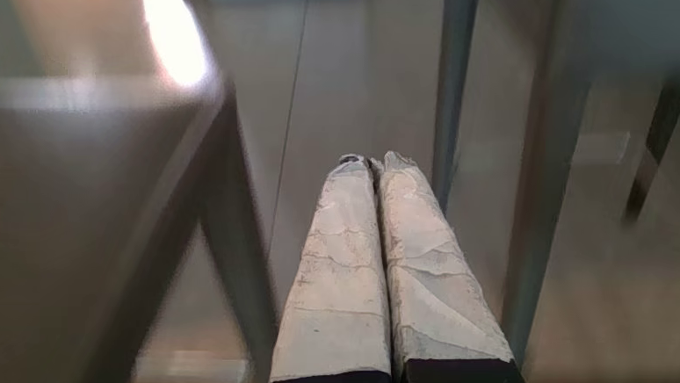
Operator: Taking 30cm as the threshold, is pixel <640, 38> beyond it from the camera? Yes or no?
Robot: yes
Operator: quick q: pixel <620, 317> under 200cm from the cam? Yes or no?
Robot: yes
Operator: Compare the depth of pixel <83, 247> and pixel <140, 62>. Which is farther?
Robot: pixel <140, 62>
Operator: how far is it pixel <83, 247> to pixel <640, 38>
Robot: 44.9cm
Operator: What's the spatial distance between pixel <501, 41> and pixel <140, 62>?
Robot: 115.2cm
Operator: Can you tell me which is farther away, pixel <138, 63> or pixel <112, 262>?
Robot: pixel <138, 63>
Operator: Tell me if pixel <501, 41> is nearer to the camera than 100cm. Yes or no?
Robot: no
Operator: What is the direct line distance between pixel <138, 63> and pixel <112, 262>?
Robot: 171.2cm
